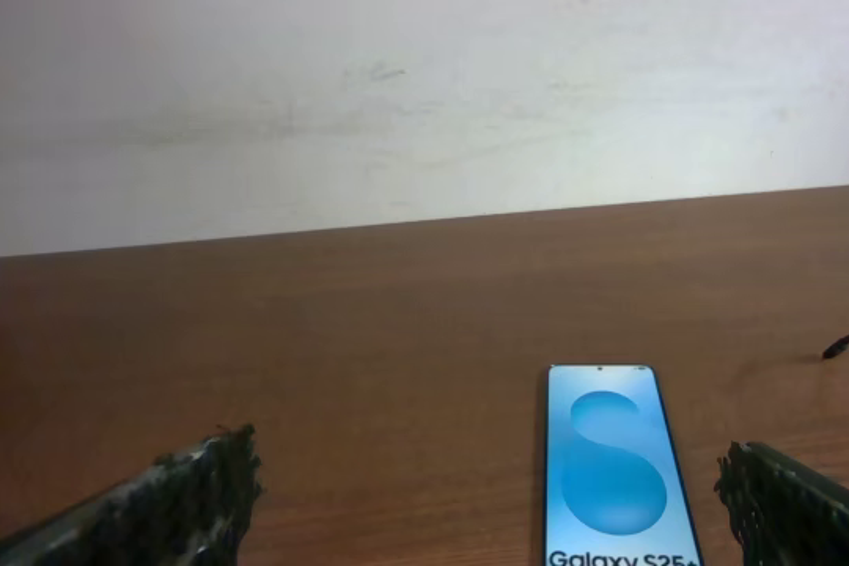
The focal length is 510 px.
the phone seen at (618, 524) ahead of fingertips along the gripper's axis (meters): 0.111
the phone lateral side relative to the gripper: right
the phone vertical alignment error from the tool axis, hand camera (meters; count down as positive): 0.156
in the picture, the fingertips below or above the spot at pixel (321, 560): above
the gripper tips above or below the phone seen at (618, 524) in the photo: above
